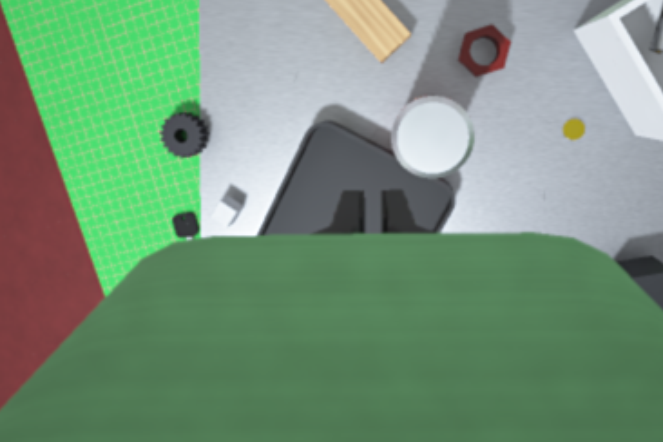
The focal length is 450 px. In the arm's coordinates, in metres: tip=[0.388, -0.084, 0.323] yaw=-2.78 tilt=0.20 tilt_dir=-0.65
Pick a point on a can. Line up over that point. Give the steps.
Can: at (432, 136)
Where the gripper would land: (403, 139)
Gap right in the picture ≈ 0.023 m
Gap up in the picture ≈ 0.016 m
Picture right, in the arm's axes = (cos(yaw), sin(yaw)) = (cos(-2.78), sin(-2.78)) = (-0.935, -0.354)
Picture up, in the arm's axes = (-sin(yaw), cos(yaw)) = (0.354, -0.935)
Move = gap right * picture right + gap up * picture up = 0.023 * (-0.935, -0.354) + 0.016 * (0.354, -0.935) = (-0.016, -0.023) m
Target = tip + move = (0.388, -0.084) + (-0.016, -0.023) = (0.372, -0.107) m
Distance to move = sqrt((-0.016)^2 + (-0.023)^2) = 0.028 m
Lined up before moving (within 0.02 m)? 0.028 >= 0.02, so no
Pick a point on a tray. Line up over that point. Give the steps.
Tray: at (350, 167)
Where the gripper would land: (403, 139)
Gap right in the picture ≈ -0.050 m
Gap up in the picture ≈ -0.026 m
Picture right, in the arm's axes = (cos(yaw), sin(yaw)) = (cos(-2.78), sin(-2.78)) = (-0.935, -0.354)
Picture up, in the arm's axes = (-sin(yaw), cos(yaw)) = (0.354, -0.935)
Move = gap right * picture right + gap up * picture up = -0.050 * (-0.935, -0.354) + (-0.026) * (0.354, -0.935) = (0.038, 0.042) m
Target = tip + move = (0.388, -0.084) + (0.038, 0.042) = (0.426, -0.042) m
Distance to move = sqrt(0.038^2 + 0.042^2) = 0.057 m
Lined up before moving (within 0.02 m)? 0.057 >= 0.02, so no
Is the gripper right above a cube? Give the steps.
Cube: at (227, 211)
Where the gripper would land: (403, 139)
Gap right in the picture ≈ -0.167 m
Gap up in the picture ≈ -0.065 m
Picture right, in the arm's axes = (cos(yaw), sin(yaw)) = (cos(-2.78), sin(-2.78)) = (-0.935, -0.354)
Picture up, in the arm's axes = (-sin(yaw), cos(yaw)) = (0.354, -0.935)
Move = gap right * picture right + gap up * picture up = -0.167 * (-0.935, -0.354) + (-0.065) * (0.354, -0.935) = (0.133, 0.120) m
Target = tip + move = (0.388, -0.084) + (0.133, 0.120) = (0.521, 0.036) m
Distance to move = sqrt(0.133^2 + 0.120^2) = 0.179 m
Lined up (within 0.02 m)? 0.179 >= 0.02, so no
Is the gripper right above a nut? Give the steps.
Nut: at (495, 40)
Where the gripper would land: (403, 139)
Gap right in the picture ≈ 0.079 m
Gap up in the picture ≈ 0.087 m
Picture right, in the arm's axes = (cos(yaw), sin(yaw)) = (cos(-2.78), sin(-2.78)) = (-0.935, -0.354)
Picture up, in the arm's axes = (-sin(yaw), cos(yaw)) = (0.354, -0.935)
Move = gap right * picture right + gap up * picture up = 0.079 * (-0.935, -0.354) + 0.087 * (0.354, -0.935) = (-0.043, -0.109) m
Target = tip + move = (0.388, -0.084) + (-0.043, -0.109) = (0.345, -0.193) m
Distance to move = sqrt((-0.043)^2 + (-0.109)^2) = 0.117 m
Lined up (within 0.02 m)? 0.117 >= 0.02, so no
